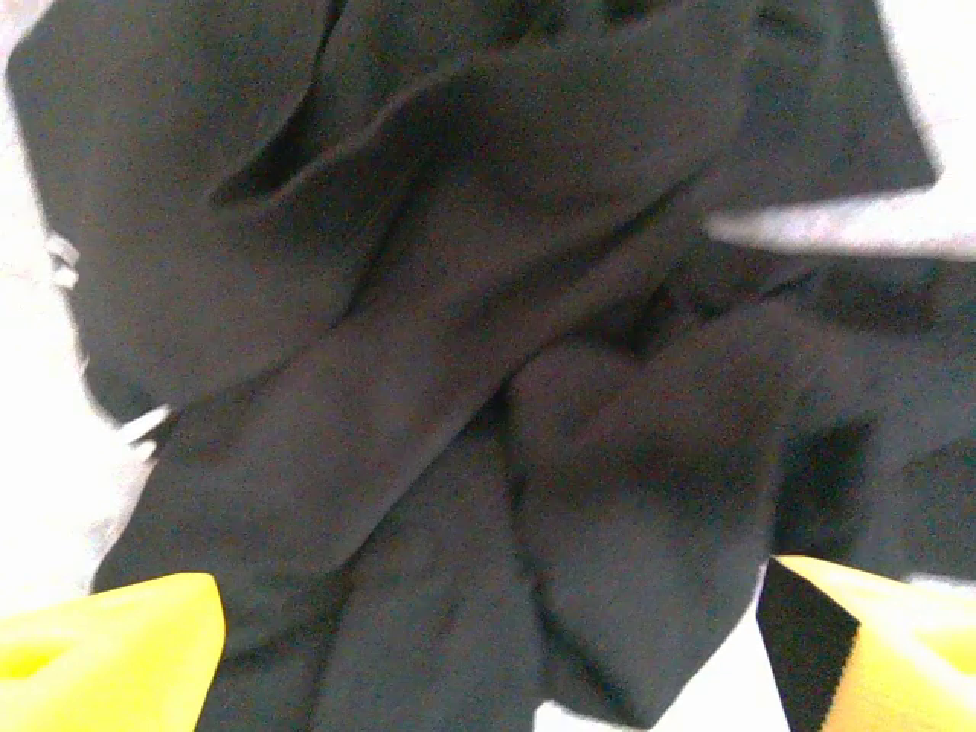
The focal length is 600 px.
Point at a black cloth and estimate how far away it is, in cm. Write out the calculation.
Position in the image: (351, 255)
Endpoints: (99, 366), (966, 366)
Apparent size = 966 - 99 = 867 px
Real size ≈ 32.1 cm
Depth = focal length * real size / apparent size = 600 * 32.1 / 867 = 22.2 cm
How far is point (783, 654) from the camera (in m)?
0.089
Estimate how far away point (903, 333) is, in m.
0.232
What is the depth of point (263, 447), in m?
0.205
